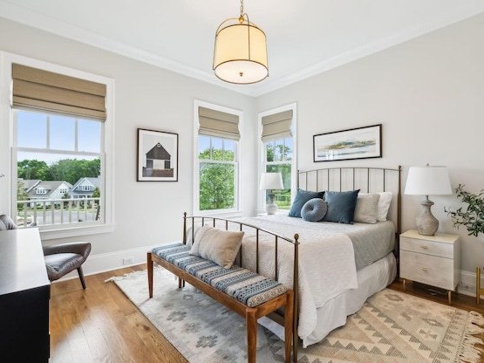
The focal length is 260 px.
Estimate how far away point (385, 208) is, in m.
3.18
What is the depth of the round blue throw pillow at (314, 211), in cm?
319.1
